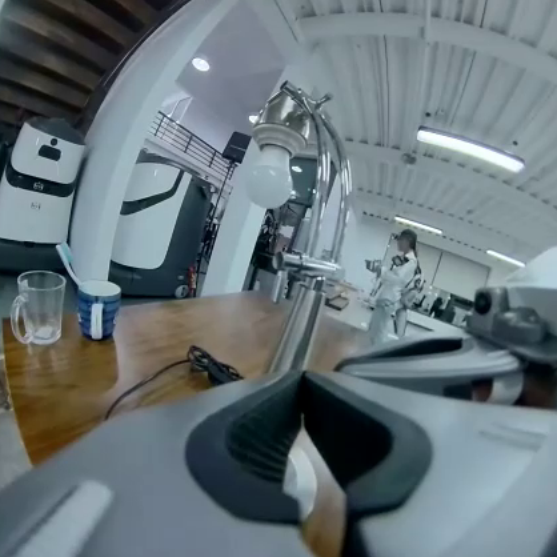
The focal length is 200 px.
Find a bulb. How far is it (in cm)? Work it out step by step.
Pixel: (269, 177)
Edge pixels: (269, 145), (269, 208)
Size in pixels = 208 − 145 = 63 px
True size ≈ 5.9 cm
Depth = focal length × true size ÷ size in pixels = 200 × 5.9 ÷ 63 = 18.7 cm
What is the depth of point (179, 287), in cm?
144.8
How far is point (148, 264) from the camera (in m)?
1.206
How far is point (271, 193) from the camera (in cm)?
18.3
